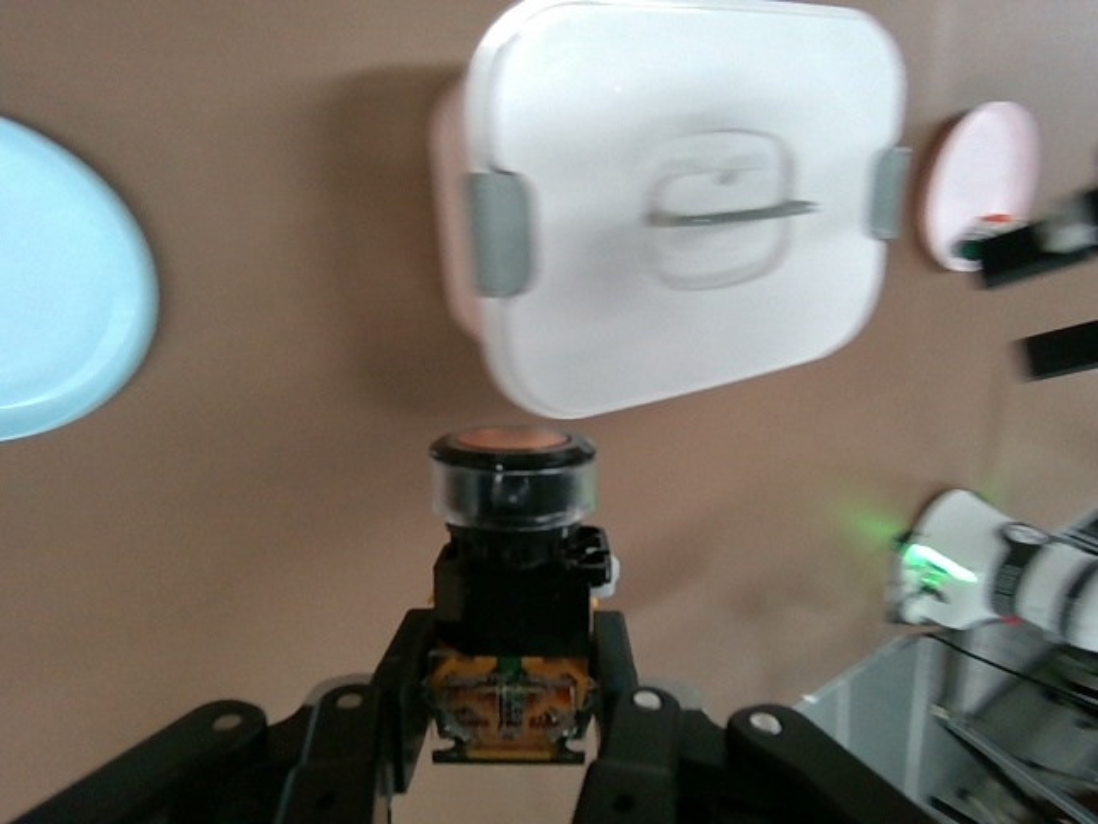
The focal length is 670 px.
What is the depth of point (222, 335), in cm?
44.9
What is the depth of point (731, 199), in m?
0.429
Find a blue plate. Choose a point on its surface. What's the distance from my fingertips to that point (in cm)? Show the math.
Where the fingertips would meet: at (512, 670), depth ≈ 16.4 cm
Blue plate: at (78, 275), depth ≈ 39.6 cm
Forward = object depth − fingertip depth = 39.6 − 16.4 = 23.2 cm
Right of the fingertips ≈ -27.6 cm
Down from the fingertips ≈ -14.9 cm
Distance = √(forward² + right² + down²) = √(23.2² + (-27.6)² + (-14.9)²) = 39.0 cm
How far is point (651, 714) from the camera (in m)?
0.114
